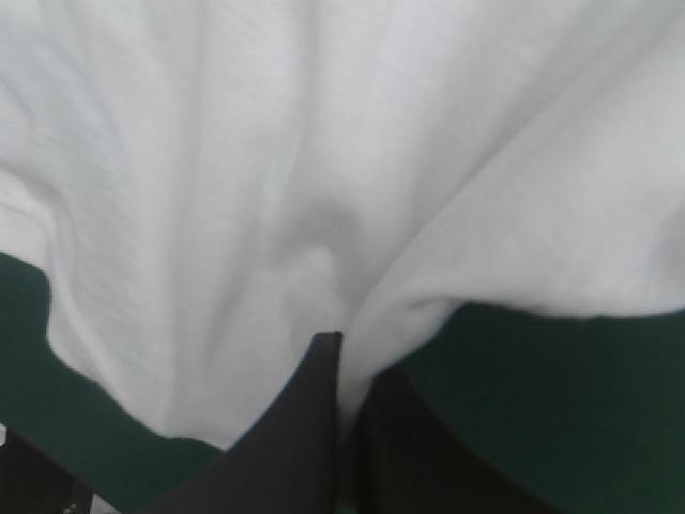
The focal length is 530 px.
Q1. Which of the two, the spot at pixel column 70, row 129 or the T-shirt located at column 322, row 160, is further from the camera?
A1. spot at pixel column 70, row 129

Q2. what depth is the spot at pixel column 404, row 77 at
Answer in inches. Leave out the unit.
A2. 4.4

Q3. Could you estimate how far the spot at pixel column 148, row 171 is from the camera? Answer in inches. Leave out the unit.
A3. 5.6

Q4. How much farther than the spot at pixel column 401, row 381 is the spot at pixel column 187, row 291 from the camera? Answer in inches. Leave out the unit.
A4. 1.9

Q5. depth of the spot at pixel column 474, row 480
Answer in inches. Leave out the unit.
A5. 2.6

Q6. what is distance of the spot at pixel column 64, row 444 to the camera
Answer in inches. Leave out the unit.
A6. 8.2

